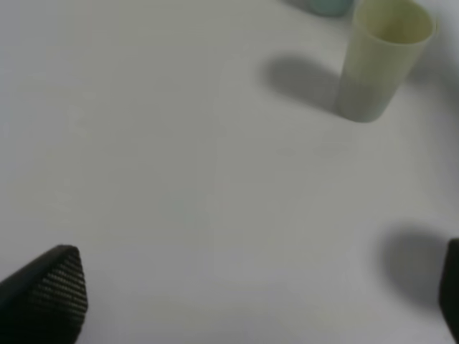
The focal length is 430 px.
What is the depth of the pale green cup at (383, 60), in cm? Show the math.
True size ≈ 5.2 cm
Edges: (346, 53), (413, 67)
Apparent size = √((413 - 346)² + (67 - 53)²) = 68 px
Depth = focal length · true size / apparent size = 430 · 5.2 / 68 = 32.9 cm
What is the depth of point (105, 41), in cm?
47.0
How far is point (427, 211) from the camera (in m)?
0.341
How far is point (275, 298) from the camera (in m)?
0.290
